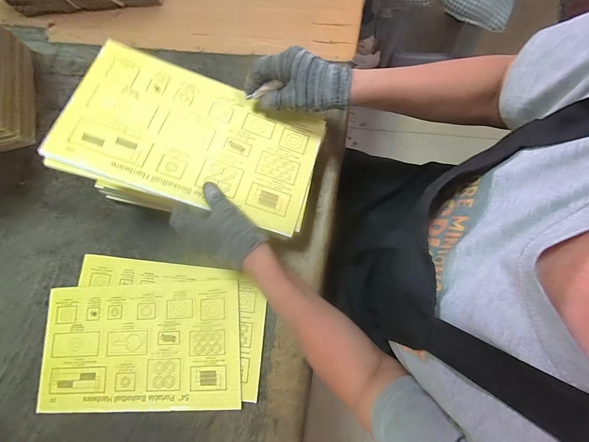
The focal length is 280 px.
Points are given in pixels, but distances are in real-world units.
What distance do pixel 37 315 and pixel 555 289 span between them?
626 mm

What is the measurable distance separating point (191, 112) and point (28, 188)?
363 millimetres

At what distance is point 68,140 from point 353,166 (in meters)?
0.433

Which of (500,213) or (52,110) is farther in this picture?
(52,110)

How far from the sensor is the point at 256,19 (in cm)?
51.3

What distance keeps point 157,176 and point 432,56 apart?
112.0 cm

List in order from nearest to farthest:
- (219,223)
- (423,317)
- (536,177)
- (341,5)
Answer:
(536,177), (423,317), (219,223), (341,5)

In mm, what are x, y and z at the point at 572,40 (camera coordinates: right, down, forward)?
(236, -153, 234)

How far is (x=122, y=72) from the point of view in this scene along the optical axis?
14.35 inches

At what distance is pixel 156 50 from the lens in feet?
1.714

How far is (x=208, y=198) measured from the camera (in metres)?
0.342

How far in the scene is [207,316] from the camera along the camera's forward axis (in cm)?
41.9

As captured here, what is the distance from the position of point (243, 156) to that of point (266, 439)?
386 millimetres

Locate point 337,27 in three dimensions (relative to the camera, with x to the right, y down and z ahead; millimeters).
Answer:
(76, -346, 494)

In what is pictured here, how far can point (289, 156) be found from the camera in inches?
15.39

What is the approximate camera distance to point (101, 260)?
0.452 metres

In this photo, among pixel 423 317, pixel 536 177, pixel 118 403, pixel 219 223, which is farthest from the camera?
pixel 118 403

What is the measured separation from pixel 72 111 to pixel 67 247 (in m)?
0.244

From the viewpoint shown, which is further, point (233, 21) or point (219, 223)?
point (233, 21)

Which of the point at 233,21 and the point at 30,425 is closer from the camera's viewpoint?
the point at 30,425

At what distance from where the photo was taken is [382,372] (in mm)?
305

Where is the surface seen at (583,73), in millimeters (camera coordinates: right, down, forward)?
(225, -115, 215)

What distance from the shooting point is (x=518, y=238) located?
195mm
